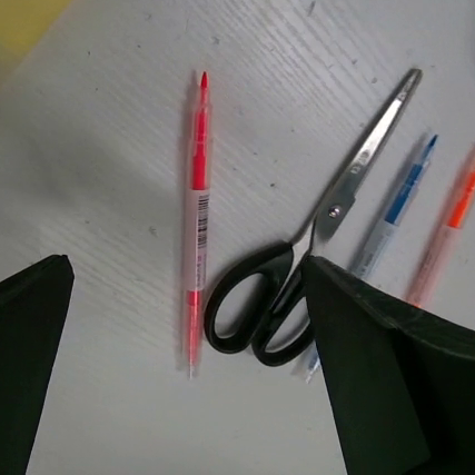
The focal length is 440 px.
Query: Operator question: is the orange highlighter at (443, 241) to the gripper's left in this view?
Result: nope
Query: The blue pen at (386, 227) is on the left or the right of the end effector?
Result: right
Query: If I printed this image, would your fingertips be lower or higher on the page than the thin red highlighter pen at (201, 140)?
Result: lower
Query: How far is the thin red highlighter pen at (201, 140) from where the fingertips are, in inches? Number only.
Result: 2.0
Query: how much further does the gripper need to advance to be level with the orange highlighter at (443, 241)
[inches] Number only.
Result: 2.1
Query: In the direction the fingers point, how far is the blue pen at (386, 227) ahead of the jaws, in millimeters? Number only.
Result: 49
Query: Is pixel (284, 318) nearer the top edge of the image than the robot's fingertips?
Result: nope
